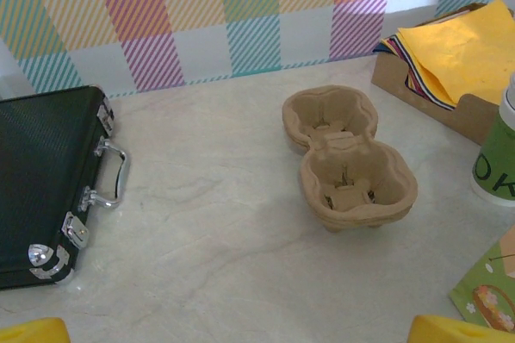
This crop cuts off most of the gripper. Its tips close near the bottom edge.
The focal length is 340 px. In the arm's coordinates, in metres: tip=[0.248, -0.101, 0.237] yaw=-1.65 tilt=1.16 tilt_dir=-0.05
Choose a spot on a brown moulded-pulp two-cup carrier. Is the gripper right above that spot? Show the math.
Brown moulded-pulp two-cup carrier: at (358, 183)
Where the gripper would land: below the image
Error right in the image ~ 0.126 m
Error up in the image ~ 0.237 m
Image right, in the arm's axes = (cos(yaw), sin(yaw)) = (cos(-1.65), sin(-1.65)) = (-0.079, -0.997)
Image up, in the arm's axes = (-sin(yaw), cos(yaw)) = (0.997, -0.079)
Move = error right * image right + error up * image up = 0.126 * (-0.079, -0.997) + 0.237 * (0.997, -0.079) = (0.226, -0.144) m
Target = tip + move = (0.248, -0.101) + (0.226, -0.144) = (0.474, -0.245) m
Distance to move = sqrt(0.226**2 + (-0.144)**2) = 0.268 m
Lined up (within 0.02 m)? 0.268 >= 0.02, so no
